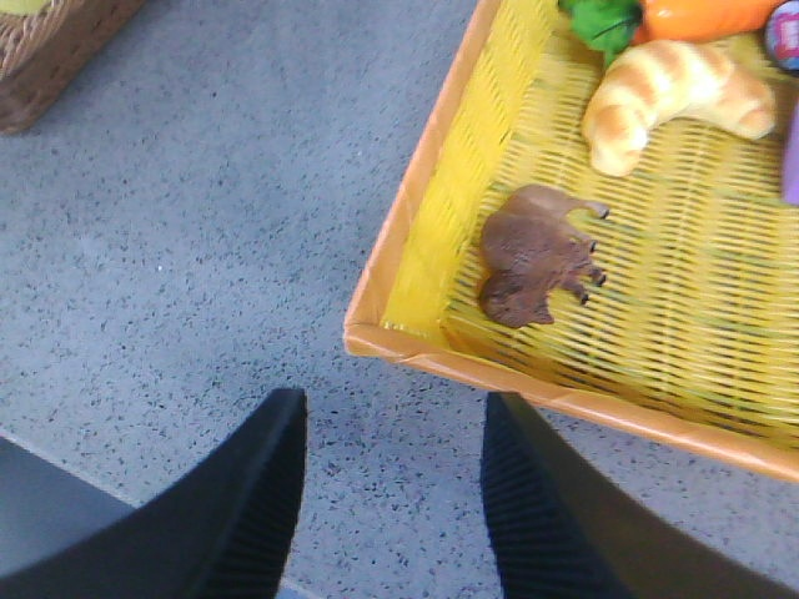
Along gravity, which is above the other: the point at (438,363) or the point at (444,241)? The point at (438,363)
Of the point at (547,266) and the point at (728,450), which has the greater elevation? The point at (728,450)
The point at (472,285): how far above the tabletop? Roughly 1.8 centimeters
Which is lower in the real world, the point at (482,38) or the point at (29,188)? The point at (29,188)
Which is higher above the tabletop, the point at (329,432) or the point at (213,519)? The point at (213,519)
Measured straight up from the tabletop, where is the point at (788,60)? Roughly 1.6 centimeters
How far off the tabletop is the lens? Roughly 29.5 centimeters
